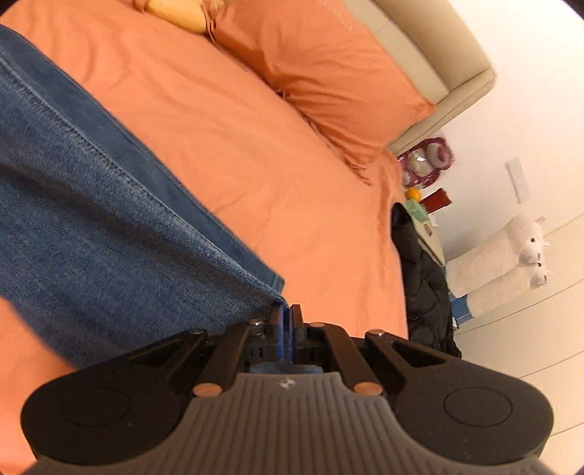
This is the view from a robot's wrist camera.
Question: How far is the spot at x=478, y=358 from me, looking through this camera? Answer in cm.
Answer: 135.7 centimetres.

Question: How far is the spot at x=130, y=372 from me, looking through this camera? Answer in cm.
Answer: 5.6 centimetres.

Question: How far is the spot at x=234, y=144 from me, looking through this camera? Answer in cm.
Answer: 38.8 centimetres.

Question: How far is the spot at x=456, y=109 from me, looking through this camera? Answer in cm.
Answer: 74.0 centimetres.

